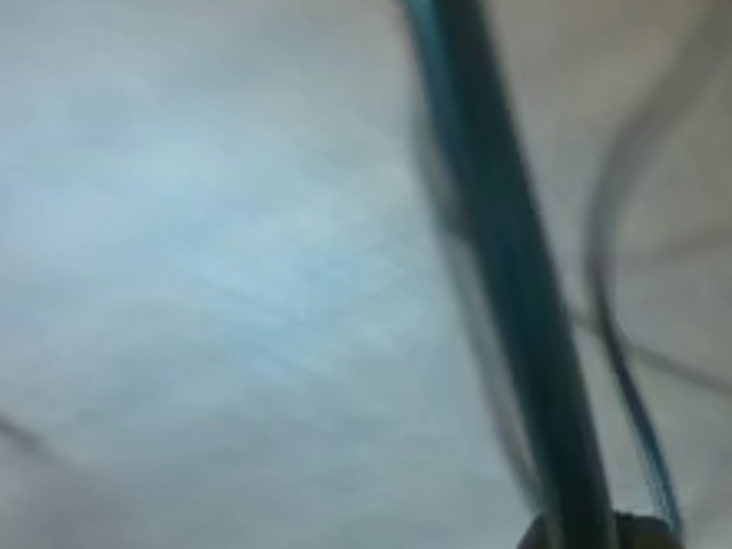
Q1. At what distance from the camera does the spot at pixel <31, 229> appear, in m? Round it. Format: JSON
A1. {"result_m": 0.35}

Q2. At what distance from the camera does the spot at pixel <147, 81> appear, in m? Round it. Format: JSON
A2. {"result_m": 0.32}

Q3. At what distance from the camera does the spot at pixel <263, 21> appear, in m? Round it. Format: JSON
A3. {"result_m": 0.29}

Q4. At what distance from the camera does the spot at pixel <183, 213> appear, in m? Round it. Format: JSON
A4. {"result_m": 0.32}

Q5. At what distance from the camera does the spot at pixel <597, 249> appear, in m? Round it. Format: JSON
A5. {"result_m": 0.26}

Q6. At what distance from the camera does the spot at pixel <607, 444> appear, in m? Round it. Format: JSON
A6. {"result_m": 0.26}

